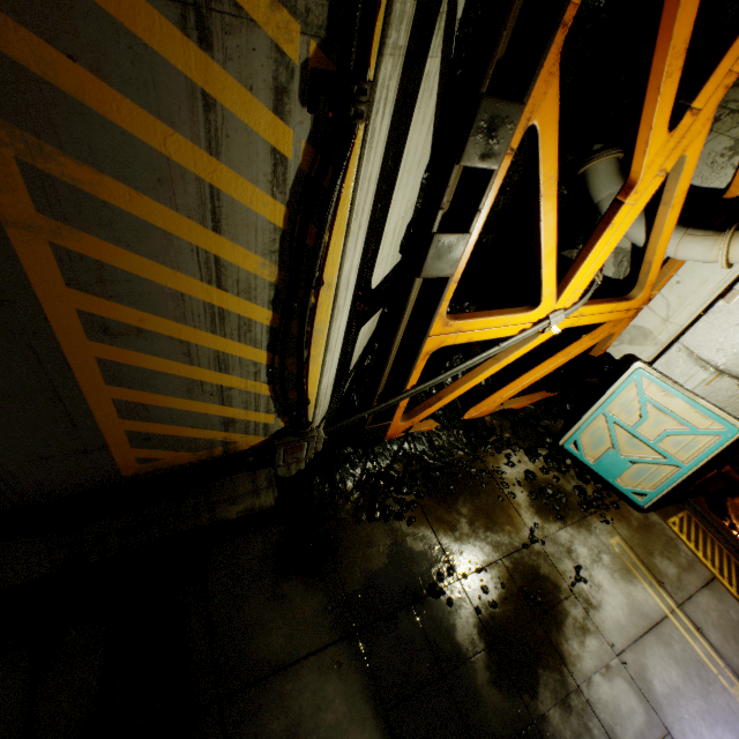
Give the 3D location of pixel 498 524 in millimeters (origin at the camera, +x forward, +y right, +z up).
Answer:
(5625, 1960, -2364)

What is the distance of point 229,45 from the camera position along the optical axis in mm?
1935

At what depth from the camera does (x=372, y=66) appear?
7.41 ft

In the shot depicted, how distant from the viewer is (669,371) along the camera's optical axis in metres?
5.93

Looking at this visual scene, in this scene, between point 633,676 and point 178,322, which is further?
point 633,676

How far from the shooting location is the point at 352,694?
3.88m

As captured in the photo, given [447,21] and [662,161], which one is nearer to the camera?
[447,21]

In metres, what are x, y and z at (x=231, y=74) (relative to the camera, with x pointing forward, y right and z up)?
(2.02, -0.75, 1.61)

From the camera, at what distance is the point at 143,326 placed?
286 centimetres

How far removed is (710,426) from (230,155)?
7080 mm

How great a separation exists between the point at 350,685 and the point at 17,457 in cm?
393

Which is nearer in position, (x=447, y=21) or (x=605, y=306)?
(x=447, y=21)

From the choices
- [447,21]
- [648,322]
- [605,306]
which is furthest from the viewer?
[648,322]

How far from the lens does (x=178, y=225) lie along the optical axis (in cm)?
245

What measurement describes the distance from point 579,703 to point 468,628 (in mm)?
1395

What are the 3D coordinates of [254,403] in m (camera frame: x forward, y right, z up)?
(4.02, -1.25, -0.37)

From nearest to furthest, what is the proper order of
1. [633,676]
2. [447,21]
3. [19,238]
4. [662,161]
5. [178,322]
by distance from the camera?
1. [19,238]
2. [178,322]
3. [447,21]
4. [662,161]
5. [633,676]

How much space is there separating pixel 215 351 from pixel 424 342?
7.73ft

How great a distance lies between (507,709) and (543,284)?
4918 millimetres

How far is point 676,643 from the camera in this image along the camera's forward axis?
4953 mm

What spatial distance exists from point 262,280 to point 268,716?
4183 millimetres

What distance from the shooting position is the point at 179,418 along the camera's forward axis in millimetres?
3721

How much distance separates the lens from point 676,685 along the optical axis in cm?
460
